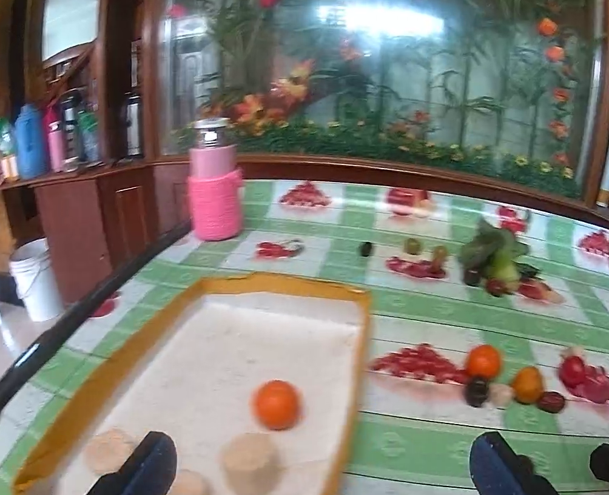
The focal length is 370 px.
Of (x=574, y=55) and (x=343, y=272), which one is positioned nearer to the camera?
(x=343, y=272)

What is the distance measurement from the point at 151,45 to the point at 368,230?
48.30 inches

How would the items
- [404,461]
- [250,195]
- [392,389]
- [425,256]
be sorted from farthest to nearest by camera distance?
[250,195] → [425,256] → [392,389] → [404,461]

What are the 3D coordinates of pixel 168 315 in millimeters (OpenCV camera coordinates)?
(-129, 60, 333)

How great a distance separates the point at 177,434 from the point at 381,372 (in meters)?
0.176

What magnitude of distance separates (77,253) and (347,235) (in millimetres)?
1380

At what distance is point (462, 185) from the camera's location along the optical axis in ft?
4.044

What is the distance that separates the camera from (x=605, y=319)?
1.305ft

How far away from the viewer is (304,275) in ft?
1.508

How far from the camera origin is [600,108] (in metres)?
1.067

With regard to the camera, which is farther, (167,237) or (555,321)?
(167,237)

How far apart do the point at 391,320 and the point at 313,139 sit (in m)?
1.109

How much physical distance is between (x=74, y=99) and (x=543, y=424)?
6.471ft

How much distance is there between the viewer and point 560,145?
120.9cm

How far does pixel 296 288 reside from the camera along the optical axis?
0.362 metres

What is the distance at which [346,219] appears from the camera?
64.7 centimetres

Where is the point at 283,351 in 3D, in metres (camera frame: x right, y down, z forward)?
(-0.019, 0.092, 0.323)

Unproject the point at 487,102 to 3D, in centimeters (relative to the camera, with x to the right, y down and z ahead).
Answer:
(67.2, -58.8, 123.2)

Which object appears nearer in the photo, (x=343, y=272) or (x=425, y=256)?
(x=343, y=272)

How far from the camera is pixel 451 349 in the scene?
331 mm

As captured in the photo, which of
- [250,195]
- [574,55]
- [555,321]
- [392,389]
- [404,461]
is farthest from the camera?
[574,55]

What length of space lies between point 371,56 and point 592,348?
1.226 metres

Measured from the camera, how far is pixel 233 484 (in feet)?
0.600
